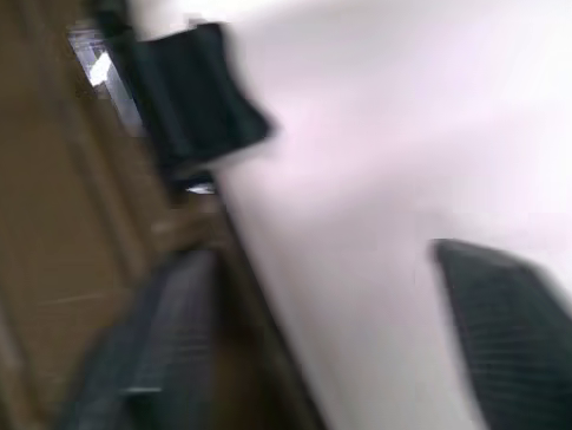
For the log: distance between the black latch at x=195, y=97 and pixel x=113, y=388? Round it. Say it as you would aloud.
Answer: Seven centimetres.
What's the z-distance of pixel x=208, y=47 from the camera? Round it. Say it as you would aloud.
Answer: Eleven centimetres.
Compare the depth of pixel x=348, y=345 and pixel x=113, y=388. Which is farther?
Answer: Pixel x=348, y=345.
